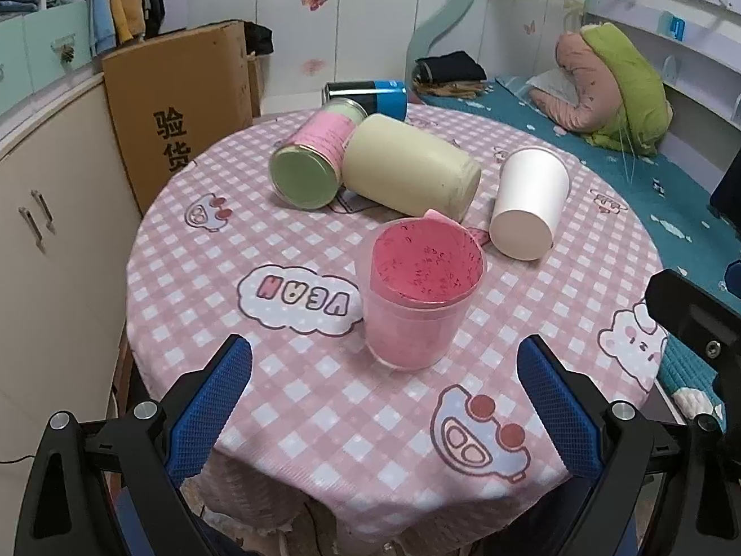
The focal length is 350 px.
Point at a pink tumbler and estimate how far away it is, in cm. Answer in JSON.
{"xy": [419, 271], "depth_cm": 21.7}
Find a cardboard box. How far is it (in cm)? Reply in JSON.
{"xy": [178, 90], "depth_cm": 83.0}
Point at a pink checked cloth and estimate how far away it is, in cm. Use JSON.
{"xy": [432, 459], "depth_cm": 15.3}
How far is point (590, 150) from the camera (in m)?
1.234
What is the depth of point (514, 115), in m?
1.422
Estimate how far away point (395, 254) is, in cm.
20.9
